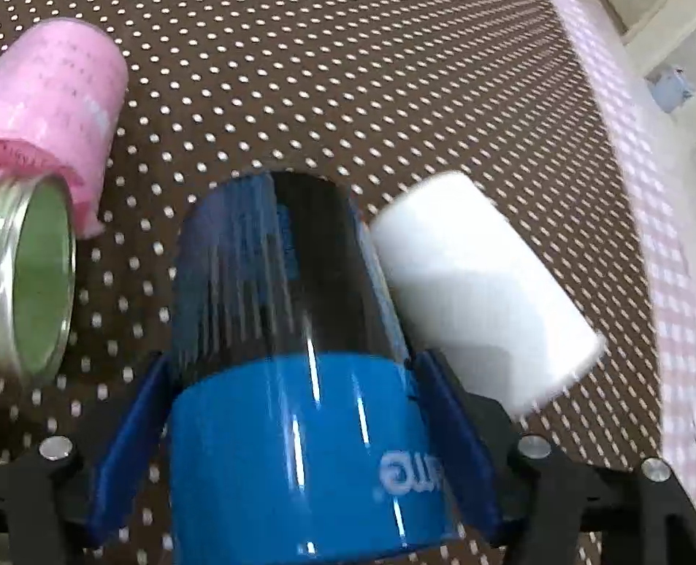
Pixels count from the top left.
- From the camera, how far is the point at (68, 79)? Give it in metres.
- That's 0.119 m.
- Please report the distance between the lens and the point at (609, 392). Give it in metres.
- 0.231 m.
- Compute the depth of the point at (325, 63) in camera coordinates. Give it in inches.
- Looks like 9.0 in.
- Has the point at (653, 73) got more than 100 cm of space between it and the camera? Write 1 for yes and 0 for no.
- 1
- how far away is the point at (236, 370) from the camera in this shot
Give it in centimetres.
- I'd say 9.1 cm.
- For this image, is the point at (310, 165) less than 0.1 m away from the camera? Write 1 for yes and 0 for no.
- 0
